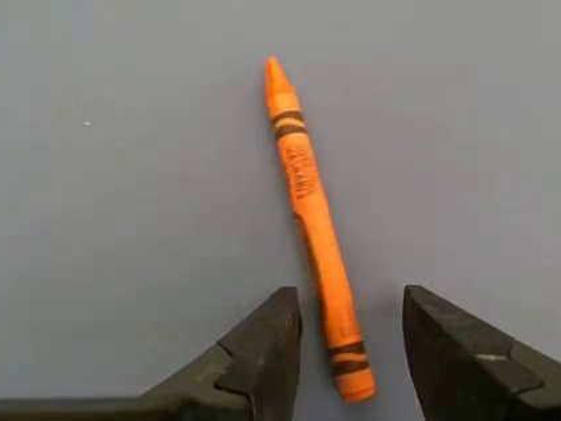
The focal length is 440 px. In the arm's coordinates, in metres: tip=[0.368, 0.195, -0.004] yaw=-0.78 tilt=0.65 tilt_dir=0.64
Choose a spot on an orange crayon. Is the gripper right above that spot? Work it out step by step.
Orange crayon: at (353, 373)
Where the gripper would land: (348, 315)
Error right in the picture ≈ -0.001 m
Error up in the picture ≈ -0.013 m
Picture right, in the arm's axes = (cos(yaw), sin(yaw)) = (cos(-0.78), sin(-0.78)) = (0.711, -0.703)
Picture up, in the arm's axes = (-sin(yaw), cos(yaw)) = (0.703, 0.711)
Move = error right × picture right + error up × picture up = -0.001 × (0.711, -0.703) + (-0.013) × (0.703, 0.711) = (-0.010, -0.009) m
New position = tip + move = (0.368, 0.195) + (-0.010, -0.009) = (0.358, 0.186) m
Distance to move = √((-0.010)² + (-0.009)²) = 0.013 m
Lined up (within 0.02 m)? 0.013 < 0.02, so yes
